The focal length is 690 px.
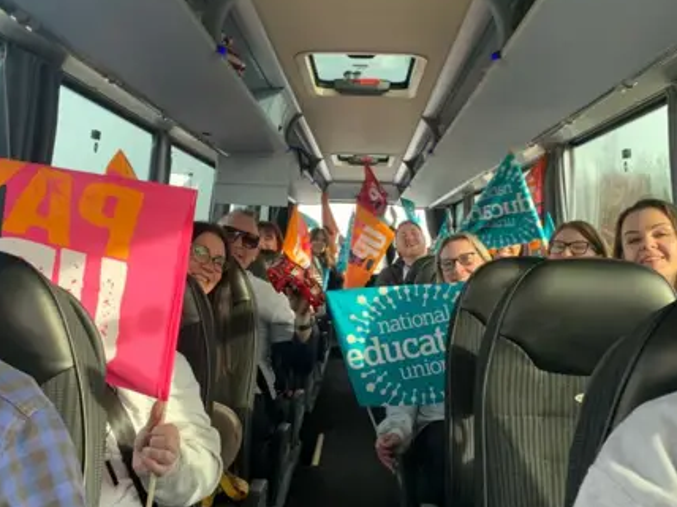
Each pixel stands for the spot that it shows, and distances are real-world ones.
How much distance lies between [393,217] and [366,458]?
40.9 feet

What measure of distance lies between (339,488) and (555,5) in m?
3.26

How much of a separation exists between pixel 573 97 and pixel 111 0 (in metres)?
3.52

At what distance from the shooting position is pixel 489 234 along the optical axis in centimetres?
458

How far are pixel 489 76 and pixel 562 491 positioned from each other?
3.77 metres

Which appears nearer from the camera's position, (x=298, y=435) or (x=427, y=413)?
(x=427, y=413)

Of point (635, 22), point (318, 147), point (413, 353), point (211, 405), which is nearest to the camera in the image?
point (211, 405)

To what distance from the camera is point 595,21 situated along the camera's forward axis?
3734 mm

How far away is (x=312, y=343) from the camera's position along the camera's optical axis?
249 inches

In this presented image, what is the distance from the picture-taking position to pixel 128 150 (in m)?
5.97

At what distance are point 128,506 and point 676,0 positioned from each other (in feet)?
10.7

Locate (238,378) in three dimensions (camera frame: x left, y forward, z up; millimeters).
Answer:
(467, 3180, -581)

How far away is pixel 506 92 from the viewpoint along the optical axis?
551cm

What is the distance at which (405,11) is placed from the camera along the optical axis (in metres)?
5.51

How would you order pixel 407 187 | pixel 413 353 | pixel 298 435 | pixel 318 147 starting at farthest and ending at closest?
pixel 407 187 > pixel 318 147 > pixel 298 435 > pixel 413 353

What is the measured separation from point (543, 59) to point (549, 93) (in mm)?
922

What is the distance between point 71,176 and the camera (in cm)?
174

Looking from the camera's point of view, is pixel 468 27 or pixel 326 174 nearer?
pixel 468 27

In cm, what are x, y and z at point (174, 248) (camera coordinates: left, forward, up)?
(40, 169, 1)

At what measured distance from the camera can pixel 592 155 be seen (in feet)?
23.3

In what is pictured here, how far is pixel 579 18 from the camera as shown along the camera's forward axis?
3716mm

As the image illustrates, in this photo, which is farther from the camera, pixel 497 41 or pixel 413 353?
pixel 497 41

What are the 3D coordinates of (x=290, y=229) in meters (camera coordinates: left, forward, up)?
(0.46, 6.61, 0.22)
